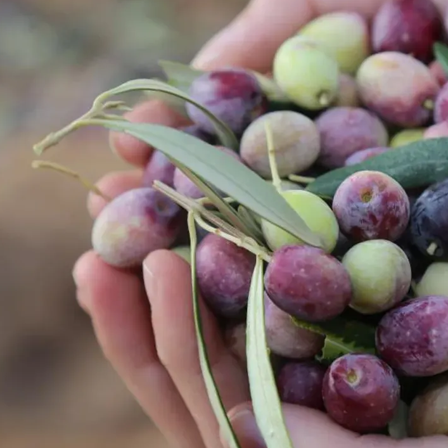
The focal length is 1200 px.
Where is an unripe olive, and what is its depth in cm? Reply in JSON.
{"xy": [310, 217], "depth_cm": 26.4}
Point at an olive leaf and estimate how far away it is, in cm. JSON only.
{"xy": [206, 366], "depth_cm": 26.2}
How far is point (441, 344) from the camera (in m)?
0.261
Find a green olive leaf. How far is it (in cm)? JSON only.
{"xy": [440, 162], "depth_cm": 28.2}
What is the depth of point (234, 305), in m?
0.279
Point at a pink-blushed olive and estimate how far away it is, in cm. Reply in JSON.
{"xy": [135, 226], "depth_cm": 29.3}
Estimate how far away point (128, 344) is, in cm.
31.2
